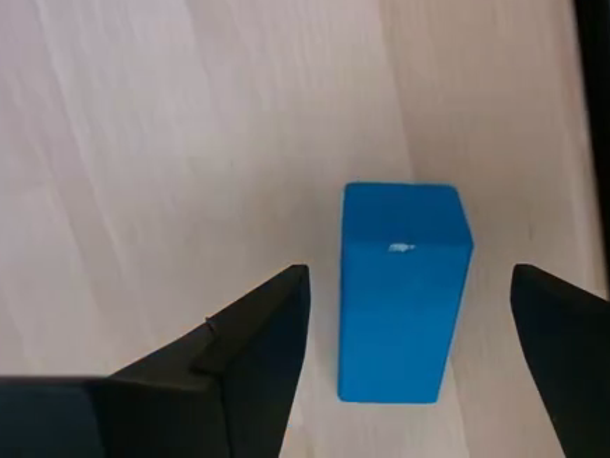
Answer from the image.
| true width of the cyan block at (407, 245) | 1.2 in |
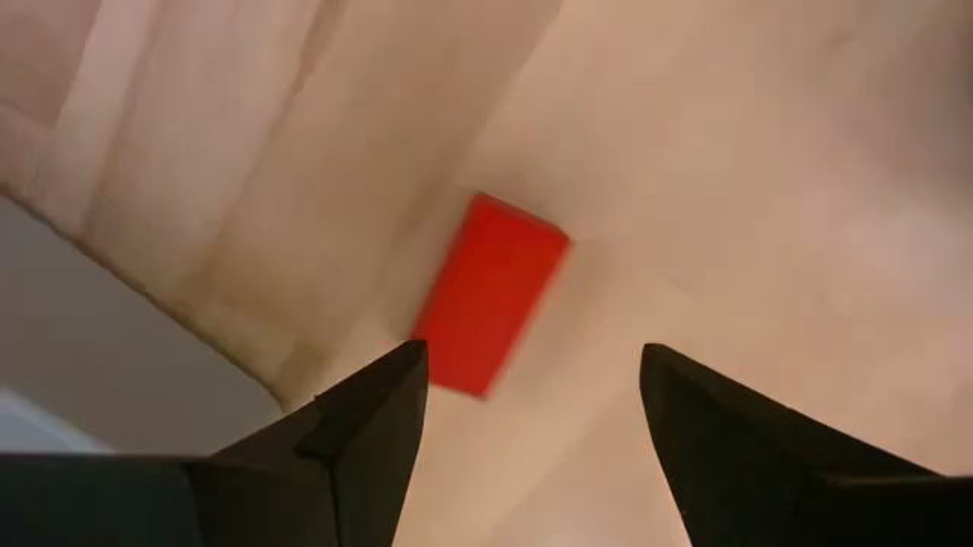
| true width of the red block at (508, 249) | 1.2 in |
